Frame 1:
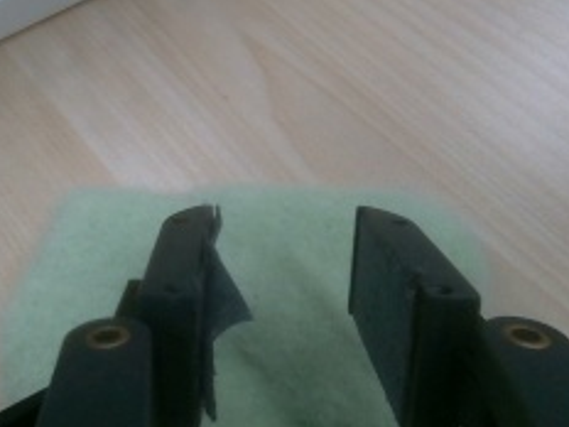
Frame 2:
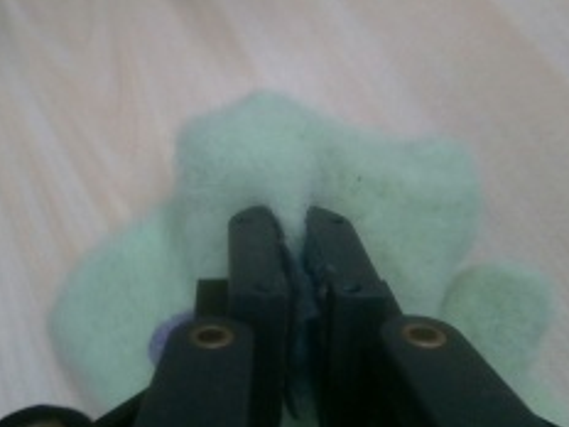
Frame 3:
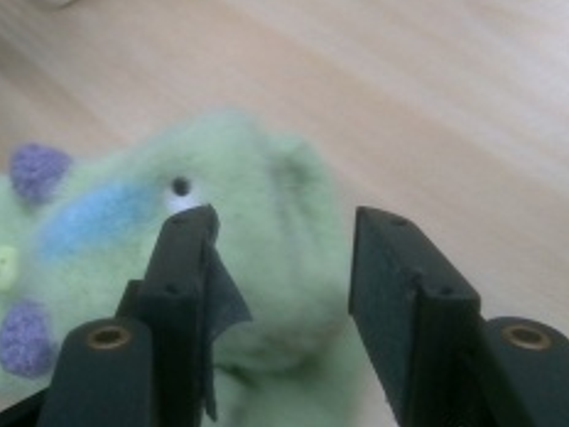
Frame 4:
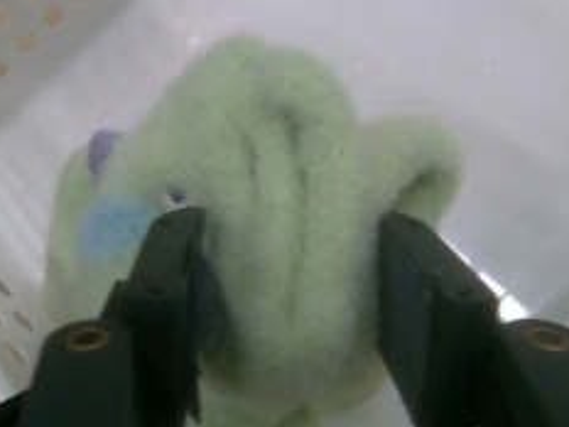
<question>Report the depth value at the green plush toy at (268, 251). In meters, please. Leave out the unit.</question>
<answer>0.081</answer>
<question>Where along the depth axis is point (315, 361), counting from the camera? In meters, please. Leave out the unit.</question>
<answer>0.080</answer>
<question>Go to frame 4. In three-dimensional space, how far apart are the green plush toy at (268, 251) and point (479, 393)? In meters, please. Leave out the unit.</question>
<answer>0.034</answer>
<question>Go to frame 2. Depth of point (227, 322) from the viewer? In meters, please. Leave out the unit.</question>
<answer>0.071</answer>
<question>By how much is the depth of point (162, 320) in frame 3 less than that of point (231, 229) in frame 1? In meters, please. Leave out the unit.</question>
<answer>0.084</answer>
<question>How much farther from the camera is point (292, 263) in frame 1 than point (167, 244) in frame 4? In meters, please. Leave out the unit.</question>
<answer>0.073</answer>
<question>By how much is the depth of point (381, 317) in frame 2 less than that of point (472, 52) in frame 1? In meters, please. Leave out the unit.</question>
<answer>0.122</answer>
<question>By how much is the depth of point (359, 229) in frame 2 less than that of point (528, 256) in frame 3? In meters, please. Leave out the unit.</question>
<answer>0.047</answer>
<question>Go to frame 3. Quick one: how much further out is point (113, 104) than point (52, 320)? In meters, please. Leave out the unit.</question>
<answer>0.108</answer>
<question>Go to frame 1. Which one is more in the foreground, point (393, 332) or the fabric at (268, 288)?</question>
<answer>point (393, 332)</answer>
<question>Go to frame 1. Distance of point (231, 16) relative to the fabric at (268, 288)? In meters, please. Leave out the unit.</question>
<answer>0.105</answer>
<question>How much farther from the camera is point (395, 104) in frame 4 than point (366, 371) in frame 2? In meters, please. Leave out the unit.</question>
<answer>0.109</answer>
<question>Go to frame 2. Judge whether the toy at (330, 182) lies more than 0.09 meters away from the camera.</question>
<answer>yes</answer>
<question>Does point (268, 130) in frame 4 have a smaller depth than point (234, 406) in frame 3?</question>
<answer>yes</answer>
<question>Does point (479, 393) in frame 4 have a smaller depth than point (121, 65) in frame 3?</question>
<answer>yes</answer>
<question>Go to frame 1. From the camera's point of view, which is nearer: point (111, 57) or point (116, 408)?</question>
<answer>point (116, 408)</answer>
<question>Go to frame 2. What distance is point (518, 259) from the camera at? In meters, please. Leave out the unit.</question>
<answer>0.145</answer>
